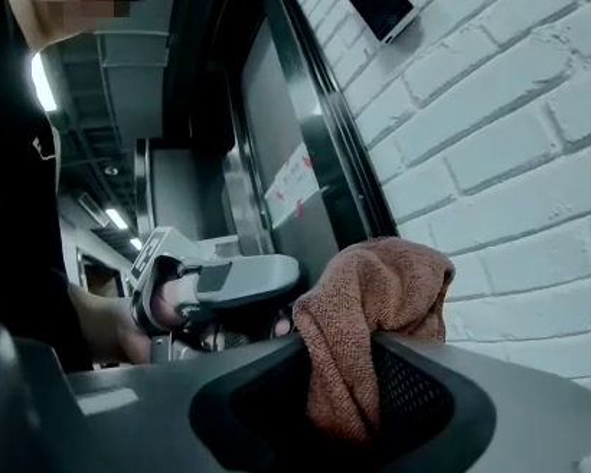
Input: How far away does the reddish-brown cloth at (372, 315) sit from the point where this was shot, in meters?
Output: about 0.096m
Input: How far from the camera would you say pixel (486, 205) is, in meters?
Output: about 0.178m
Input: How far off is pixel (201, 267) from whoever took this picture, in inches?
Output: about 6.7in
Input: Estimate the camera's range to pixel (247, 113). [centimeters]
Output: about 135.8cm
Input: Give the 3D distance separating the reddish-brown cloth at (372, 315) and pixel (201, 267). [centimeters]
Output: about 13.3cm
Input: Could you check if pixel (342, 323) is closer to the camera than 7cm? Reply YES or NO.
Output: NO
